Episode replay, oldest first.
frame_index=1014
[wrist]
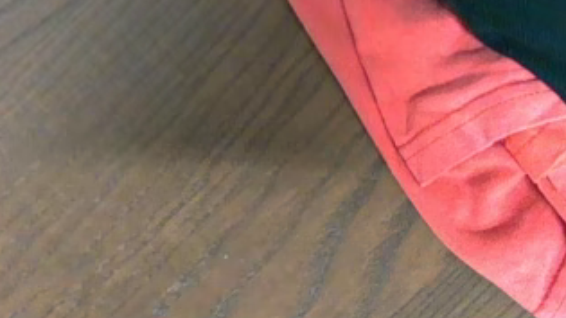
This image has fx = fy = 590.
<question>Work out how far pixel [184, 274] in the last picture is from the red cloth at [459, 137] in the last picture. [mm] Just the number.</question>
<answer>121</answer>
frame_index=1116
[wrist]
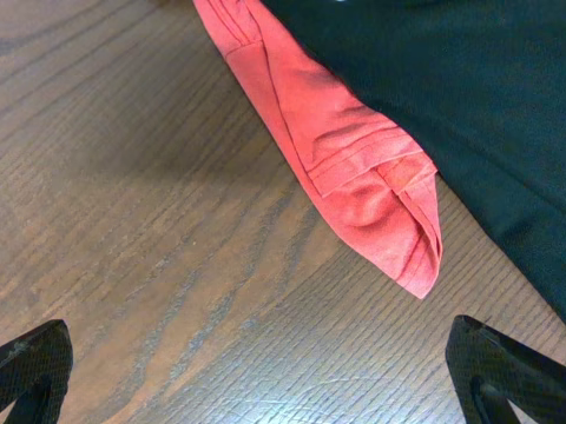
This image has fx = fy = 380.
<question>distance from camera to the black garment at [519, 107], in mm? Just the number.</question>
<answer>234</answer>
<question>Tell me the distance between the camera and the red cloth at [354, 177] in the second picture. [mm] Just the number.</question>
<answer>218</answer>
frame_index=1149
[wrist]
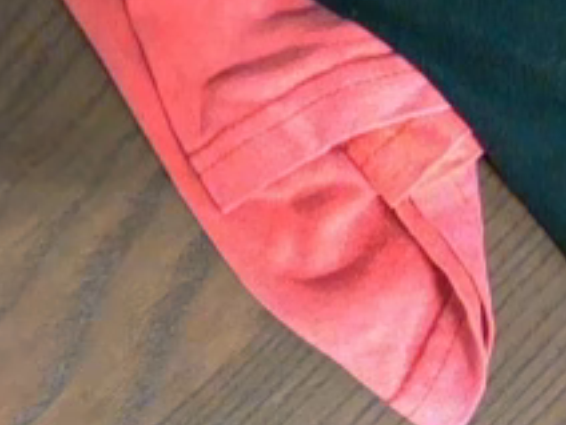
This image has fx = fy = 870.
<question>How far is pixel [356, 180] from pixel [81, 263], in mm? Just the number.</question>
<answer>74</answer>
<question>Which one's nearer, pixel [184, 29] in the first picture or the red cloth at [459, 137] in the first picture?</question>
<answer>red cloth at [459, 137] in the first picture</answer>
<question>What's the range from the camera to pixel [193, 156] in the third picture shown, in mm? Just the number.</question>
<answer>228</answer>
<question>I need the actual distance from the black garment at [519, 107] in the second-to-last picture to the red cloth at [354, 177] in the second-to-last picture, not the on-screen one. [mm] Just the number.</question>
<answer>109</answer>
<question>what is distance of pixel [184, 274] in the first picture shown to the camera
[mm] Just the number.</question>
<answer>237</answer>
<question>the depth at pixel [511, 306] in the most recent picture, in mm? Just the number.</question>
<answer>245</answer>
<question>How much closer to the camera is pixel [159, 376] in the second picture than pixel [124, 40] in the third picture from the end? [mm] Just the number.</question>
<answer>40</answer>
